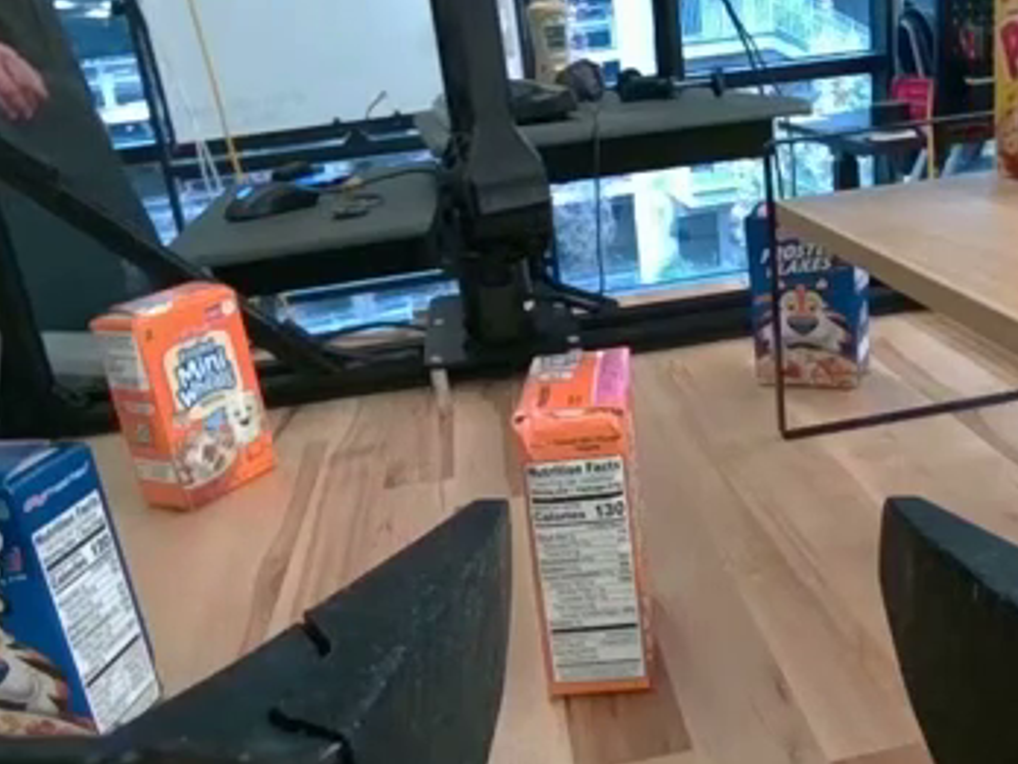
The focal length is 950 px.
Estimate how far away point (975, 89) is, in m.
2.313
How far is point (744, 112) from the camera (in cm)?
116.8
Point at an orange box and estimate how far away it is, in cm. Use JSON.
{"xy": [174, 341], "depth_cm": 56.0}
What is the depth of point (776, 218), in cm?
53.5
